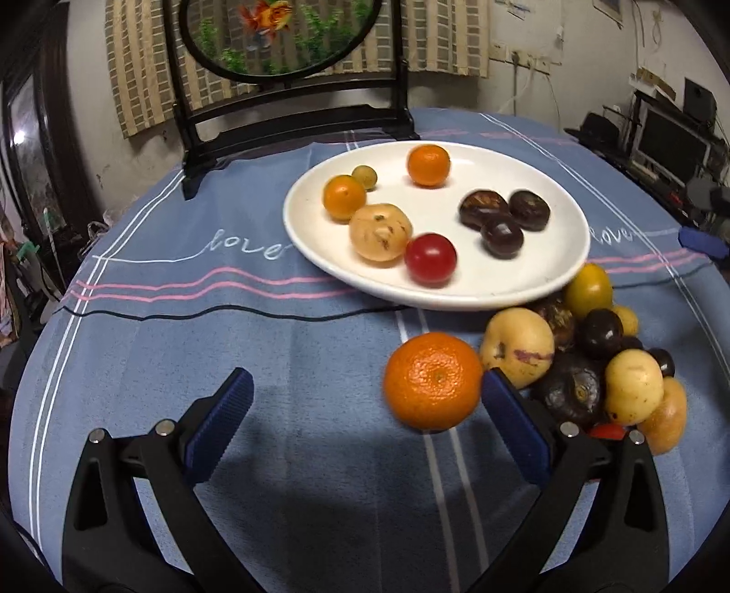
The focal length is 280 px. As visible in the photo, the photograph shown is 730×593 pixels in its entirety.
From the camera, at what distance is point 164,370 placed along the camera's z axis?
0.453 ft

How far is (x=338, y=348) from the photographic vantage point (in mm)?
154

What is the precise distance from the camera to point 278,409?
0.124m

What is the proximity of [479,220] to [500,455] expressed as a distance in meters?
0.167

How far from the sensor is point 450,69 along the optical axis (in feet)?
2.276

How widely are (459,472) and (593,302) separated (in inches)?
4.92

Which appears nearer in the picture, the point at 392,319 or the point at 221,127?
the point at 392,319

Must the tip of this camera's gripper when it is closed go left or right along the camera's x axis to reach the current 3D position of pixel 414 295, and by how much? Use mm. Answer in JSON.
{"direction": "right", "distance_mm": 24}

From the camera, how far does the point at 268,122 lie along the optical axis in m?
0.359

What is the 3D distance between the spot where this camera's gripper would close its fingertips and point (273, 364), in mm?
50

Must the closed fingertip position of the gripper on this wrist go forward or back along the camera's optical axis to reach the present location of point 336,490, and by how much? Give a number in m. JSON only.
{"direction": "back", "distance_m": 0.032}

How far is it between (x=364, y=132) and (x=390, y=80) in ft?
0.410

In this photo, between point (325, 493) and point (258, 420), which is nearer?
point (325, 493)

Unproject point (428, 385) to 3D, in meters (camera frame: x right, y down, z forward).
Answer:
(0.025, 0.038, 0.105)

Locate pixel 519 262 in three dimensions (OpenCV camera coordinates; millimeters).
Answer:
(114, -20, 184)

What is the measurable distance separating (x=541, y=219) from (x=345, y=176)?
0.557 ft

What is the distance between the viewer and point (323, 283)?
0.188 meters

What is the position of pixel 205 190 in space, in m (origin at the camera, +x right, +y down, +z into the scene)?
(-0.219, -0.136, 0.325)

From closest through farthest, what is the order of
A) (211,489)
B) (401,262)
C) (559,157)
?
(211,489)
(401,262)
(559,157)

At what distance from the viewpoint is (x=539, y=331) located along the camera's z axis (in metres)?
0.112

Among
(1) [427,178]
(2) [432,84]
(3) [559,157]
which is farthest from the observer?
(2) [432,84]

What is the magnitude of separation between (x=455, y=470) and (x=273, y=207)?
0.265 meters

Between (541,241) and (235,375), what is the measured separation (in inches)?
9.13

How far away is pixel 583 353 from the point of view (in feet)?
0.379

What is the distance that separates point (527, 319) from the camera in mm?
116

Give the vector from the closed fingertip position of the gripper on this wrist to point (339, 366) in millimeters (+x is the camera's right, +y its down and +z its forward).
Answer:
(-13, 6, 16)

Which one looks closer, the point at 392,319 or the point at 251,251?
the point at 392,319
